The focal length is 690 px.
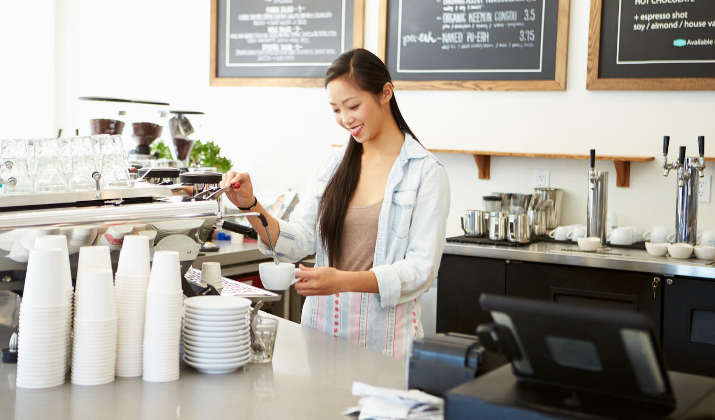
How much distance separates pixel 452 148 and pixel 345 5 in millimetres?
1025

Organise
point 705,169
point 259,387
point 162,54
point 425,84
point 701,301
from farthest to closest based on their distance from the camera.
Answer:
1. point 162,54
2. point 425,84
3. point 705,169
4. point 701,301
5. point 259,387

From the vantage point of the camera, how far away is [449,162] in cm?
364

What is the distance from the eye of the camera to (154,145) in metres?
4.19

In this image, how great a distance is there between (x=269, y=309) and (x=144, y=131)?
4.06 feet

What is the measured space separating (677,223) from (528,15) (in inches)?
48.0

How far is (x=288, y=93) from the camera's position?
4066 millimetres

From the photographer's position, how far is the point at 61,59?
475cm

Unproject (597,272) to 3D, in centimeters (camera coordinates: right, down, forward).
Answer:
(97, 25, 280)

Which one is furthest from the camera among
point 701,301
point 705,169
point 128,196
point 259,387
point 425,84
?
point 425,84

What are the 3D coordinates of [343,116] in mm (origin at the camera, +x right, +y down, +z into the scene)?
(-39, -271, 1997)

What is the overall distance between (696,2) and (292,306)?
7.92 ft

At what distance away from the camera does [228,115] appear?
4.29 meters

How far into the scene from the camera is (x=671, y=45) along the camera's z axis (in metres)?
3.11

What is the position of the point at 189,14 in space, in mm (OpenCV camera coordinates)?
(-1058, -1231, 4355)

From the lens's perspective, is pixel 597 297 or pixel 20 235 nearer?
pixel 20 235

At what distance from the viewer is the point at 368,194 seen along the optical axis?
2080mm

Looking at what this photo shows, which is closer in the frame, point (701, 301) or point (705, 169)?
point (701, 301)

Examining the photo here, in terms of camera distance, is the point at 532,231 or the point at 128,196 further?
the point at 532,231

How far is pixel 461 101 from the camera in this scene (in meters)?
3.57

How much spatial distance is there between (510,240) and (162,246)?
183 cm

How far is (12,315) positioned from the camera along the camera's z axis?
1726 millimetres

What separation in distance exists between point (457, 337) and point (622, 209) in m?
2.28
